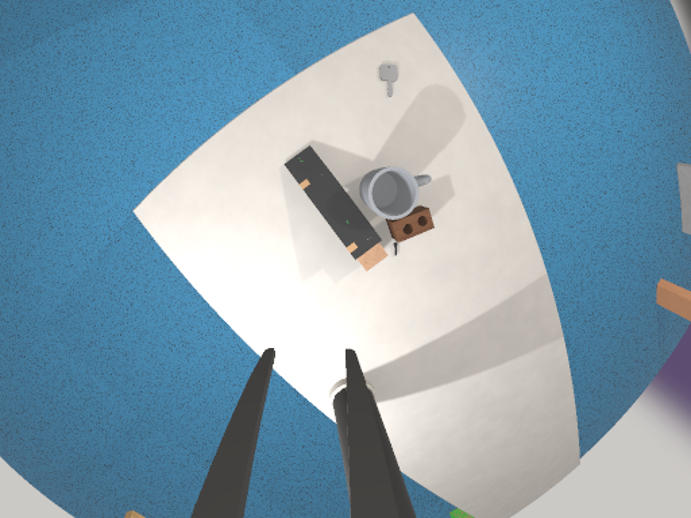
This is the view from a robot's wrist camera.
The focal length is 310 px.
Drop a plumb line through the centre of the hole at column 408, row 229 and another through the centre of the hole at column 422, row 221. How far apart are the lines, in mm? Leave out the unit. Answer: 26
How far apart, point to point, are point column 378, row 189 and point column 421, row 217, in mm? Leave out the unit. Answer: 82
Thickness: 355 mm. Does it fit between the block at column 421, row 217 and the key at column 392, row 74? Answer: No.
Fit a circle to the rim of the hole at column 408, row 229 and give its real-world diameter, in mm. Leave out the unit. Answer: 16
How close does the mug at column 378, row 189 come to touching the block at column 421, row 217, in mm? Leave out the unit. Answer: 13
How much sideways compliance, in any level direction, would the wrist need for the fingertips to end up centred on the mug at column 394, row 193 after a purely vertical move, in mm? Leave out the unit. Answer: 135
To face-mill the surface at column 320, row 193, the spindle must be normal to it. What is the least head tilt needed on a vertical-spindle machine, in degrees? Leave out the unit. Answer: 18
